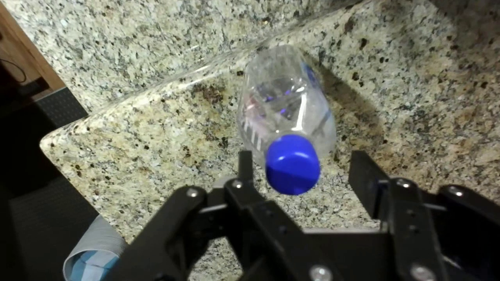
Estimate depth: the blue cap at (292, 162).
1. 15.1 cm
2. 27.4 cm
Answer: 1
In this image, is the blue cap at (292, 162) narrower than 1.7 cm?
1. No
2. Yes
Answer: 1
